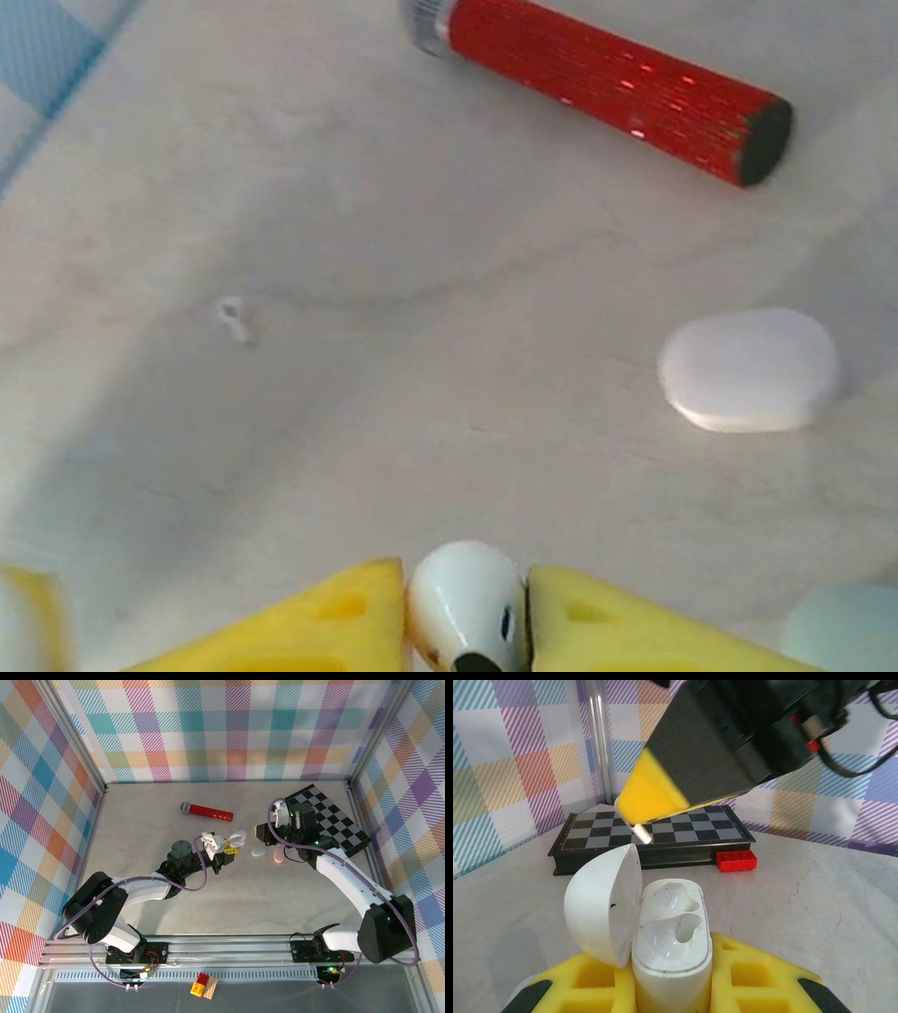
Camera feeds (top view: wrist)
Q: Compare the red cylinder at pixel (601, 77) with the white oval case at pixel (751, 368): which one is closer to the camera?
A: The white oval case, I think.
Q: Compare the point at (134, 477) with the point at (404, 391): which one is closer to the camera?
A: The point at (404, 391), I think.
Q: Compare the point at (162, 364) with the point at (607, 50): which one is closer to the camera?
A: The point at (607, 50), I think.
